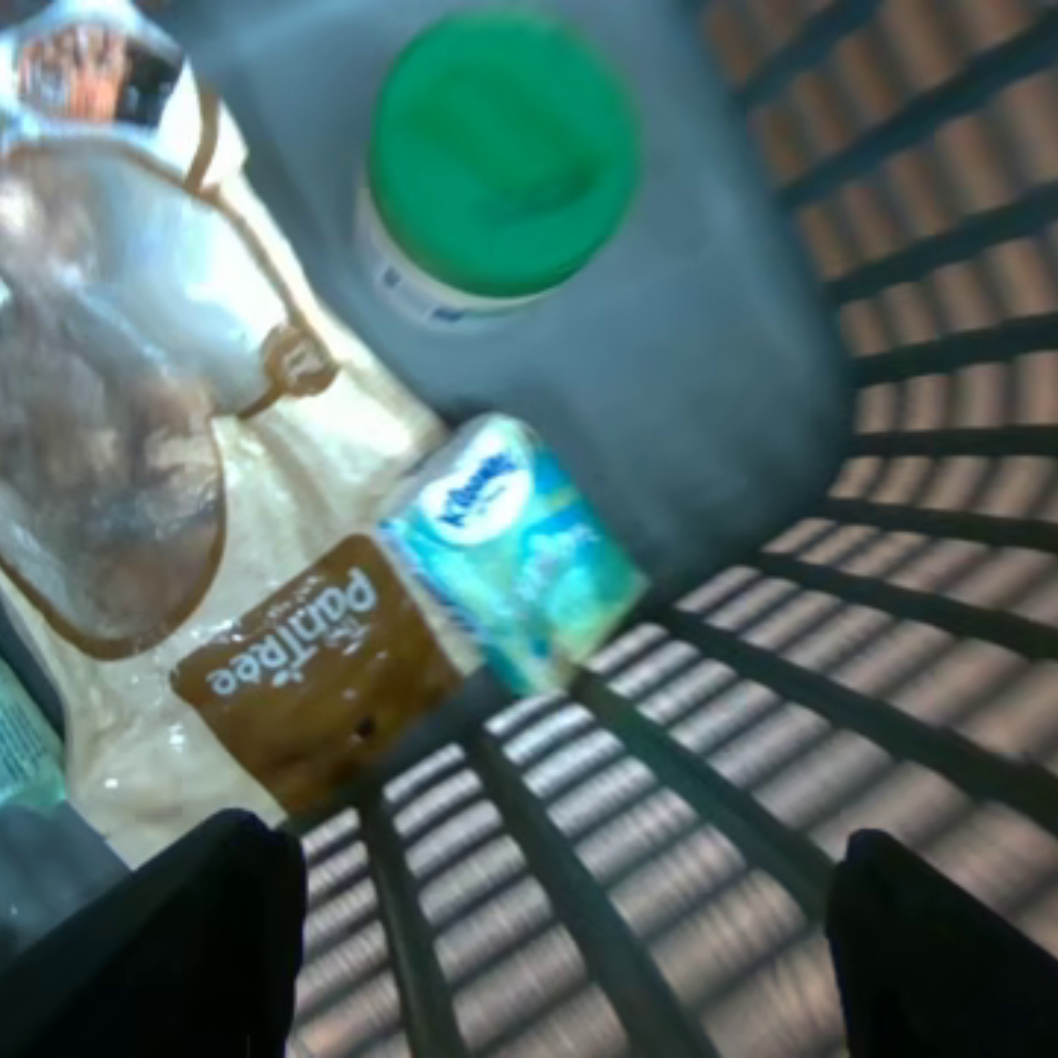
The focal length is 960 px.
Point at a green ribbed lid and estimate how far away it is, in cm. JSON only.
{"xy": [509, 145], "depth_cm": 22.7}
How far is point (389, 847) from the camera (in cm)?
25.1
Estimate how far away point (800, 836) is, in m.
0.175
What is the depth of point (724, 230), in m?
0.329
